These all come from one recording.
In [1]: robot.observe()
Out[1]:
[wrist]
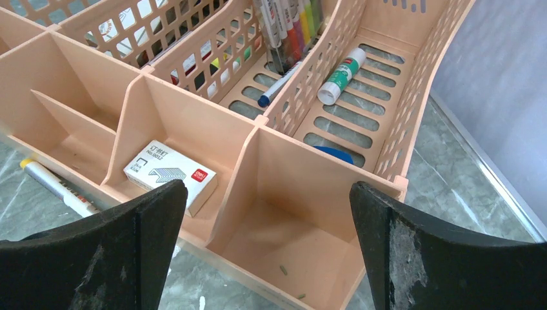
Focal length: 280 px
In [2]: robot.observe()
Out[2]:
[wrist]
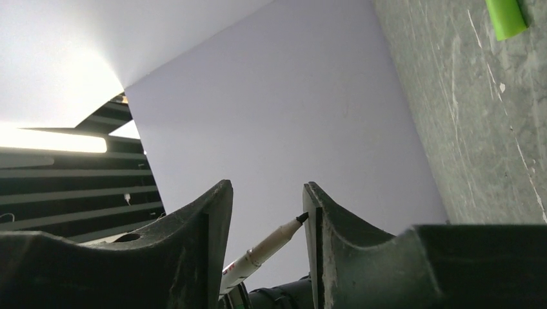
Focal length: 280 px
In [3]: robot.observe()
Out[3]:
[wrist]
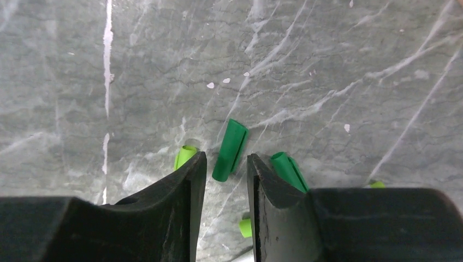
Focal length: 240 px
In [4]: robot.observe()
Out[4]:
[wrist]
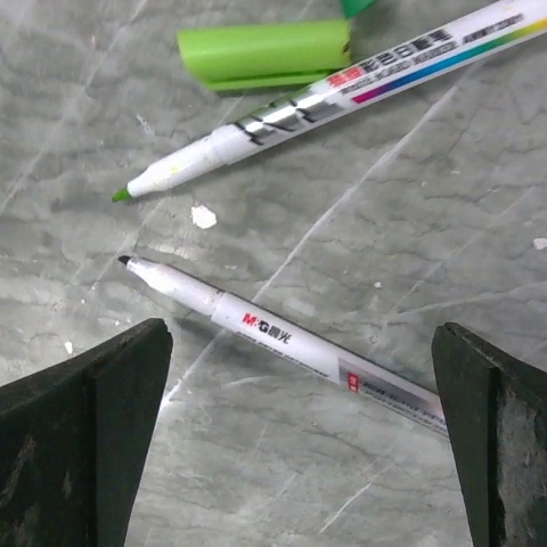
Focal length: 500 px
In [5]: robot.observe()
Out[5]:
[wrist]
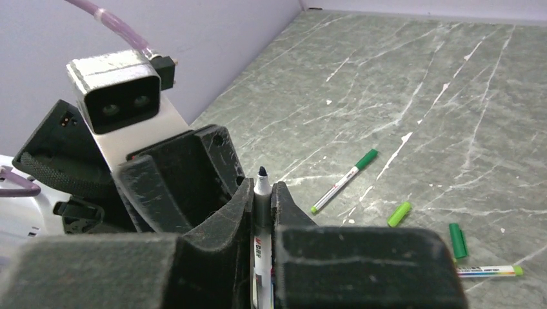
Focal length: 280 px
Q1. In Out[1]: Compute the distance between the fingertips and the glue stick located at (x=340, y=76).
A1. 171 mm

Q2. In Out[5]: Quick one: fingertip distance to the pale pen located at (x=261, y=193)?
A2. 27 mm

